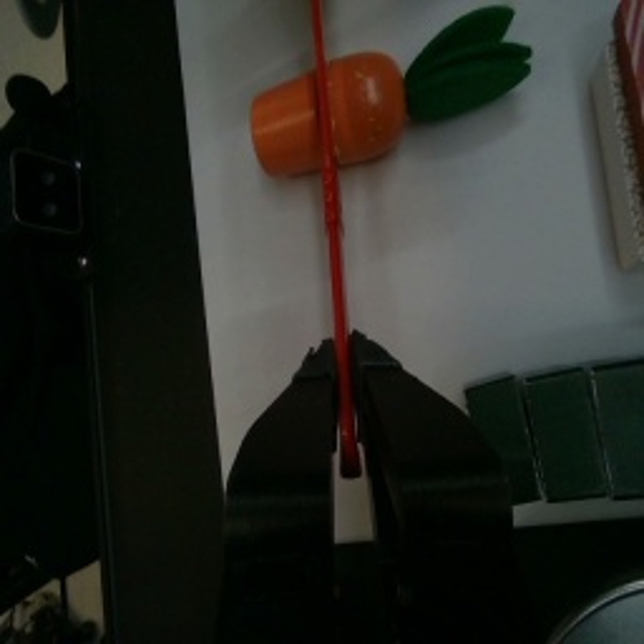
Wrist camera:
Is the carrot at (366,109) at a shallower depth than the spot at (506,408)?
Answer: Nope
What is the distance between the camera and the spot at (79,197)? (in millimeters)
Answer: Around 279 mm.
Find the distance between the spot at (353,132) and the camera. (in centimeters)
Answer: 19.2 cm from the camera.
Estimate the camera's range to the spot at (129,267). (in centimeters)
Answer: Maybe 27.2 cm.
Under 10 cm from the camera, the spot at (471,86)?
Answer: Nope
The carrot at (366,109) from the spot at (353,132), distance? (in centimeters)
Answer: Straight line: 1.0 cm.
